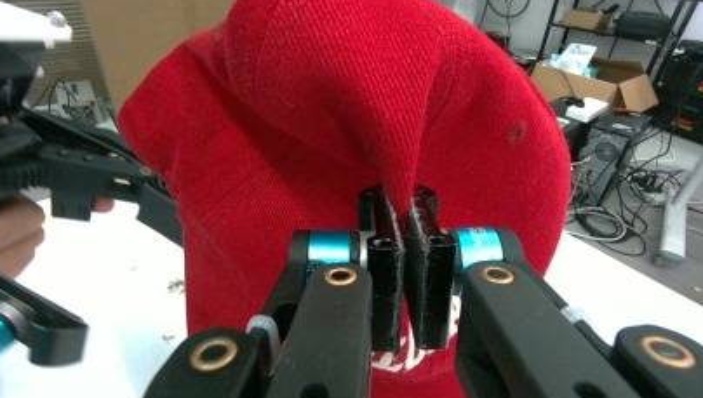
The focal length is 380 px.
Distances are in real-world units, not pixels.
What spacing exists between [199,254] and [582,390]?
5.29 inches

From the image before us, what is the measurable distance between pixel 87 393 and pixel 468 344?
1.022ft

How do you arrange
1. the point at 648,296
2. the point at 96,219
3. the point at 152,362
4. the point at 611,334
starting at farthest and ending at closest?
the point at 96,219 > the point at 648,296 > the point at 611,334 > the point at 152,362

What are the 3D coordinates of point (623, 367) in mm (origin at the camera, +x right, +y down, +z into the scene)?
(38, 24, 52)

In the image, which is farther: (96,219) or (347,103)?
(96,219)

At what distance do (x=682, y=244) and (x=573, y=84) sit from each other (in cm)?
123.5

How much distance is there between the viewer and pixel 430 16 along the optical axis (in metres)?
0.090

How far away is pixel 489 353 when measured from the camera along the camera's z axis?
62 millimetres

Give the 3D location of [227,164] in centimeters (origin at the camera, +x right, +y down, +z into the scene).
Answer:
(-4.4, -1.2, 13.4)

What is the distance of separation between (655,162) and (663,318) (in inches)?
81.11

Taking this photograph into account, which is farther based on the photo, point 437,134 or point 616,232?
point 616,232

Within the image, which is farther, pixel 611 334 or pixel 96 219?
pixel 96 219

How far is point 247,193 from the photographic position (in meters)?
0.131

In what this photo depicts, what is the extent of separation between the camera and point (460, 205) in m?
0.120

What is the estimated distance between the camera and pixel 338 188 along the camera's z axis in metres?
0.116

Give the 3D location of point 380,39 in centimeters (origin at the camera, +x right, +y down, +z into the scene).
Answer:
(0.7, -3.7, 8.8)

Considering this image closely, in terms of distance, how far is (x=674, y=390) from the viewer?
0.147 feet

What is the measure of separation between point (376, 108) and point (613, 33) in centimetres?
303.5

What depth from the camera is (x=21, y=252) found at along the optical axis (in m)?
0.191

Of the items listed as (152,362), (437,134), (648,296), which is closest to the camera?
(437,134)

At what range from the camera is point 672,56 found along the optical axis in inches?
84.67

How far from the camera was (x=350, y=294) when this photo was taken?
0.066 metres

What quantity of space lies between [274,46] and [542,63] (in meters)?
2.734
